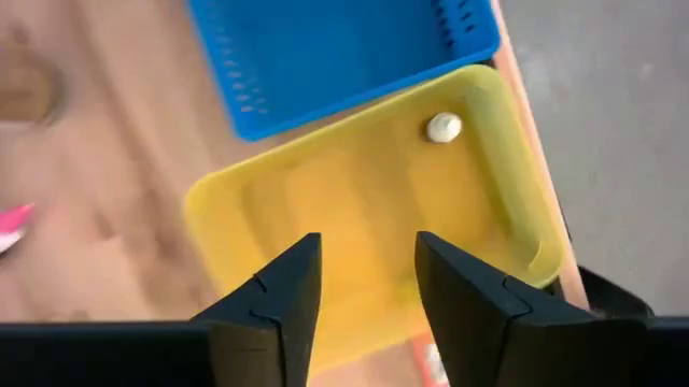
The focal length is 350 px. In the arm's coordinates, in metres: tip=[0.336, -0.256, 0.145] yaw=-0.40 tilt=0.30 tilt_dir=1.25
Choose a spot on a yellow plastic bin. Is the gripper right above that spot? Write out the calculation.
Yellow plastic bin: pixel (364, 184)
Spot straight below the gripper: (362, 205)
Gap right in the picture ≈ 0.001 m
Gap up in the picture ≈ 0.016 m
Picture right, in the arm's axes = (cos(yaw), sin(yaw)) = (cos(-0.40), sin(-0.40)) = (0.921, -0.389)
Picture up, in the arm's axes = (-sin(yaw), cos(yaw)) = (0.389, 0.921)
Move = gap right × picture right + gap up × picture up = 0.001 × (0.921, -0.389) + 0.016 × (0.389, 0.921) = (0.007, 0.014) m
Target = tip + move = (0.336, -0.256) + (0.007, 0.014) = (0.343, -0.242) m
Length of the move = √(0.007² + 0.014²) = 0.016 m
Lined up (within 0.02 m)? 0.016 < 0.02, so yes
